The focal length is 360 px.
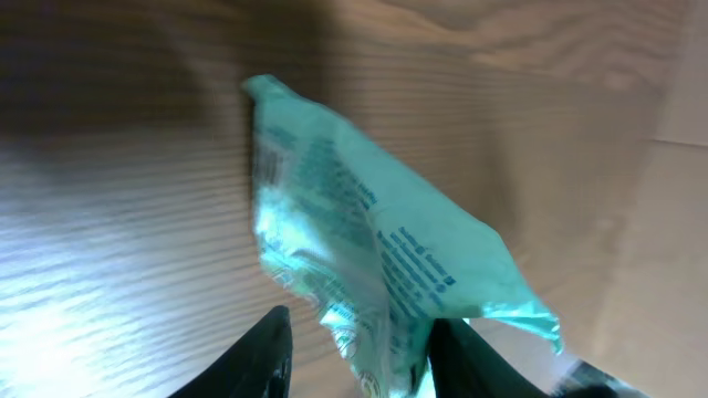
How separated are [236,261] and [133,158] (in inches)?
2.24

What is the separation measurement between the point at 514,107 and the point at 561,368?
481mm

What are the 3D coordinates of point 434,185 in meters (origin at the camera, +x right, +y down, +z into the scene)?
(0.047, -0.009, 0.220)

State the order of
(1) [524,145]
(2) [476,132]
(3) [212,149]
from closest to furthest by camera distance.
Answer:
(3) [212,149], (2) [476,132], (1) [524,145]

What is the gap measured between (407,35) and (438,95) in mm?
40

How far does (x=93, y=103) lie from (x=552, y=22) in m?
0.284

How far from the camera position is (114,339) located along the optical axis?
0.419 feet

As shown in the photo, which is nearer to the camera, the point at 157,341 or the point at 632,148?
the point at 157,341

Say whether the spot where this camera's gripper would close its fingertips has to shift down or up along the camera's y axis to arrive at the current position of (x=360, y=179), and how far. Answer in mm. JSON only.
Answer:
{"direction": "up", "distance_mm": 39}

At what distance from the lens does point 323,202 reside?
11.5 cm

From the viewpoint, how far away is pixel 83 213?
11.2 centimetres

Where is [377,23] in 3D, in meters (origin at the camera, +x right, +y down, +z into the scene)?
(0.009, -0.079, 0.162)

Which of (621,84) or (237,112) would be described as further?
(621,84)

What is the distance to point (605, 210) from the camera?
47.2cm

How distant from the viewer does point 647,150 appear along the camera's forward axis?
52.7cm

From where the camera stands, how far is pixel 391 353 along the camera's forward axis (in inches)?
3.42

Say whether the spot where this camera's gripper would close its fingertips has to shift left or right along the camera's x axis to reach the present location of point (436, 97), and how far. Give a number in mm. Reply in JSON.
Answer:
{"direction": "right", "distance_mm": 45}

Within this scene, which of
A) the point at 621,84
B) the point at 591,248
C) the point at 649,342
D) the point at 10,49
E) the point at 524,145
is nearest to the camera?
the point at 10,49

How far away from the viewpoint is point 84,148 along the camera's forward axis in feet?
0.354

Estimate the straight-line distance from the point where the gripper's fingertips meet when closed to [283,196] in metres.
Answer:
0.056

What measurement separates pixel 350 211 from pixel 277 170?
0.041 metres

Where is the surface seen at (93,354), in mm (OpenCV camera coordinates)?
(-93, 54, 125)

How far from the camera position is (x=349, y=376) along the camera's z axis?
22.2cm

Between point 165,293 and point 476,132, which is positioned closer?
point 165,293

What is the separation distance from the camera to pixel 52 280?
0.111 metres

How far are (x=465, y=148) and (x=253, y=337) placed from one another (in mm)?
191

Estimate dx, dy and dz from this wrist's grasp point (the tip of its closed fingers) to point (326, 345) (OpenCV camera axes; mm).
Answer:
(-16, 48, 106)
